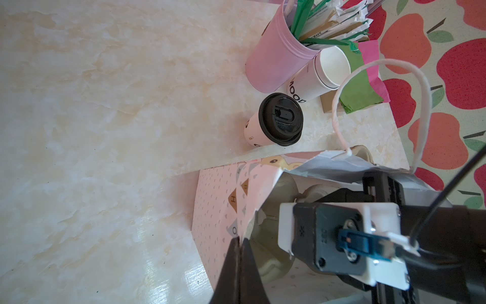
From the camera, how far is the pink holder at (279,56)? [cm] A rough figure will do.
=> roughly 33 cm
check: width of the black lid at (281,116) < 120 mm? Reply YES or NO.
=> YES
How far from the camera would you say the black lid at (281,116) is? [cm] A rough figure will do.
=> roughly 29 cm
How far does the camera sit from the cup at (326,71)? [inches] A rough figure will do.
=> roughly 14 in
